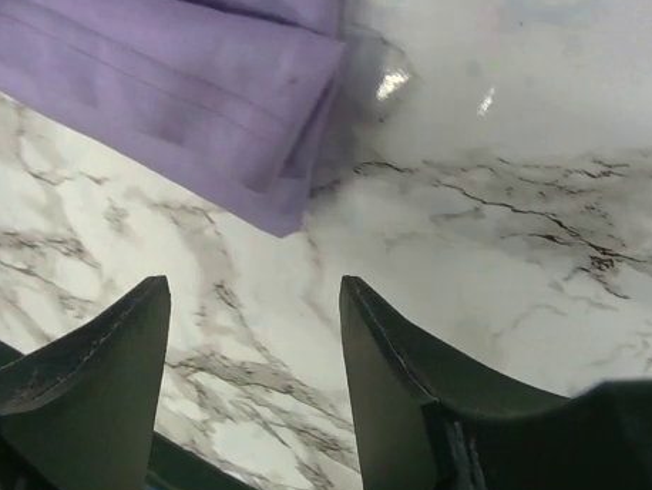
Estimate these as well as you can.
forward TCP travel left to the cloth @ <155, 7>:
5.9 cm
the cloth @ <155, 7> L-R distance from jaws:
left: 2.6 cm
